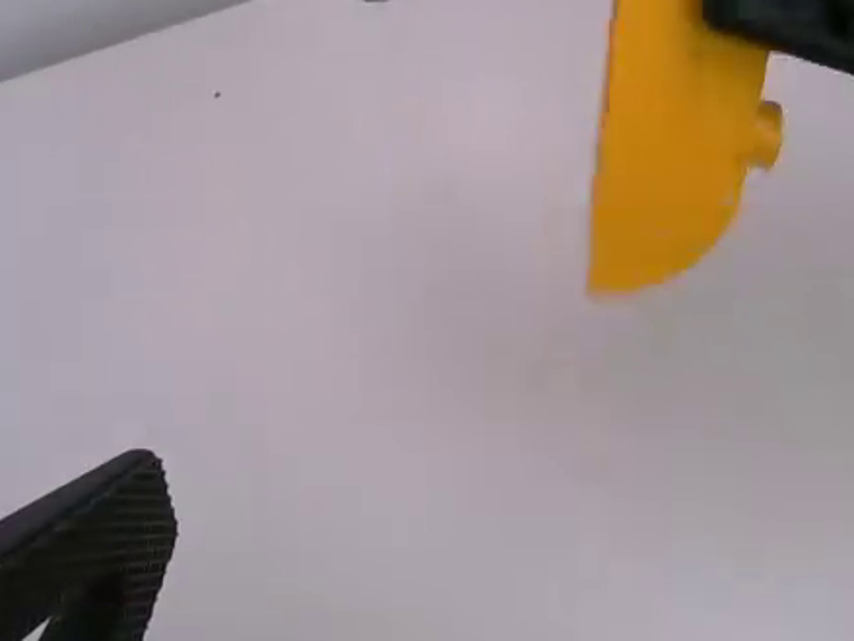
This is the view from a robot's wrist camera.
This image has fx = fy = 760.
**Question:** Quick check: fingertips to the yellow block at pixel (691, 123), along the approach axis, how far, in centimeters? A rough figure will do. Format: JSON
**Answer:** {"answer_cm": 3}

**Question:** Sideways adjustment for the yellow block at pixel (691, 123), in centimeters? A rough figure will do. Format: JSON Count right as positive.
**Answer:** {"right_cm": 2}

